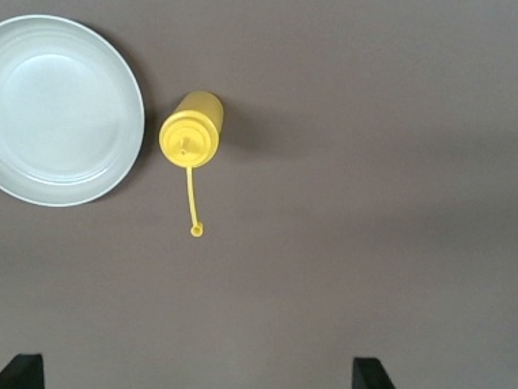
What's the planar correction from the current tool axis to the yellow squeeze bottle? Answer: Left: 0.9 inches, up: 2.5 inches
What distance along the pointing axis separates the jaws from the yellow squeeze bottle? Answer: ~10.1 inches
